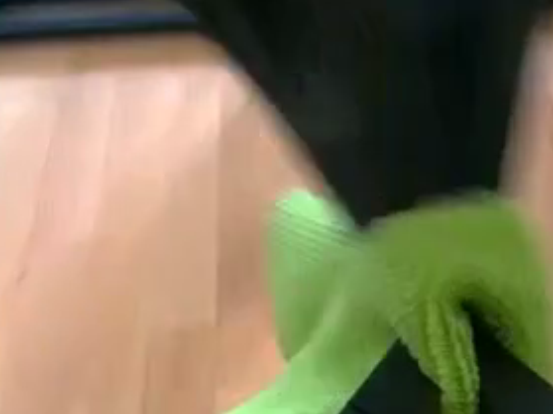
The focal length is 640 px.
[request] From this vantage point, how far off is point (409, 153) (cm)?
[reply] Point (409, 153) sits about 10.5 centimetres away.
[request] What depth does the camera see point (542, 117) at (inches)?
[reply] Depth: 21.3 inches.
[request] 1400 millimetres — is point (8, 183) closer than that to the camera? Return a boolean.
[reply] true
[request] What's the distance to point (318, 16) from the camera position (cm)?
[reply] It's roughly 10.2 centimetres from the lens.
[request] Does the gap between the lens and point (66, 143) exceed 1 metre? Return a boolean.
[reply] false
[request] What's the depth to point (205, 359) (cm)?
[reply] The depth is 44.7 centimetres.
